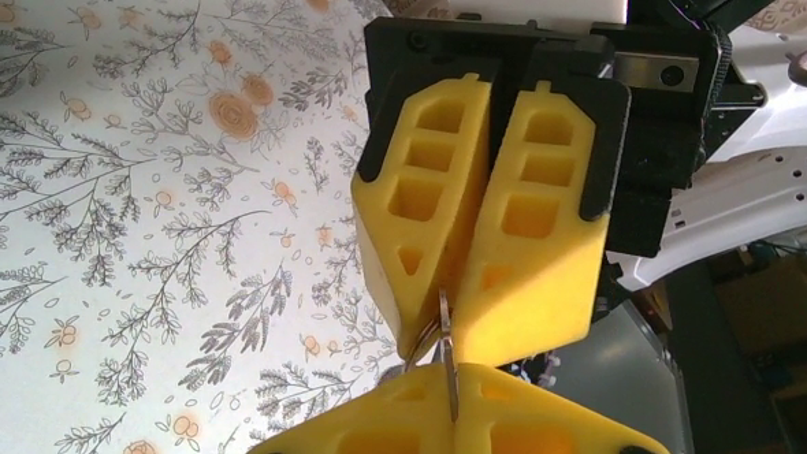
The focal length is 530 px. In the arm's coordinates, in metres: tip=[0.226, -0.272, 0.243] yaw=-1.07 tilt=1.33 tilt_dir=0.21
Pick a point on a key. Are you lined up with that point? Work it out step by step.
Key: at (449, 369)
Where the gripper would land if lowered straight down: below the image
Offset right in the image ≈ -0.009 m
Offset up in the image ≈ -0.001 m
Image right, in the arm's axes = (cos(yaw), sin(yaw)) = (cos(-1.07), sin(-1.07)) = (0.480, -0.877)
Image up, in the arm's axes = (-sin(yaw), cos(yaw)) = (0.877, 0.480)
Move = offset right × image right + offset up × image up = -0.009 × (0.480, -0.877) + (-0.001) × (0.877, 0.480) = (-0.005, 0.007) m
New position = tip + move = (0.226, -0.272) + (-0.005, 0.007) = (0.221, -0.265) m
Distance to move = √((-0.005)² + 0.007²) = 0.009 m
Lined up (within 0.02 m)? 0.009 < 0.02, so yes
